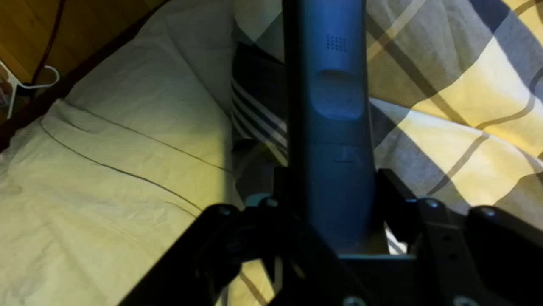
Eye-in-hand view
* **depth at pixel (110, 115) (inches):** 13.4
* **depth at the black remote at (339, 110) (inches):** 6.1
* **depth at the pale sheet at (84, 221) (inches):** 13.9
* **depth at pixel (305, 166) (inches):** 6.0
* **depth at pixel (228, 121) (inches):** 13.7
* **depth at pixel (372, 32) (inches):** 10.3
